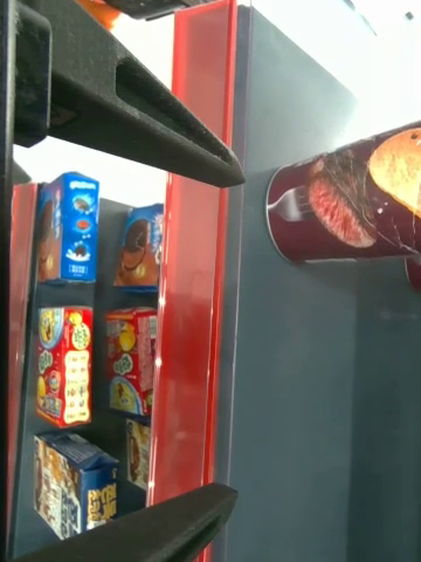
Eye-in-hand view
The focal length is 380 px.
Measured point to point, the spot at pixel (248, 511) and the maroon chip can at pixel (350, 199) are 17.8 cm apart.
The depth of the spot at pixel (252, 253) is 21.7 cm.
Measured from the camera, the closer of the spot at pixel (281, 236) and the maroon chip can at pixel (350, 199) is the maroon chip can at pixel (350, 199).
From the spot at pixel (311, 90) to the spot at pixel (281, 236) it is 11.1 cm.
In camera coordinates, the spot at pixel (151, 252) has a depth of 50.3 cm.
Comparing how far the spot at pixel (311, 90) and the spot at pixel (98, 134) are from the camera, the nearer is the spot at pixel (98, 134).
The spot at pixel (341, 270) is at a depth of 27.8 cm.
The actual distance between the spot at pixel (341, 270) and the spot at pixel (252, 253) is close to 9.4 cm.
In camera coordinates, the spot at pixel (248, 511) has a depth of 20.9 cm.
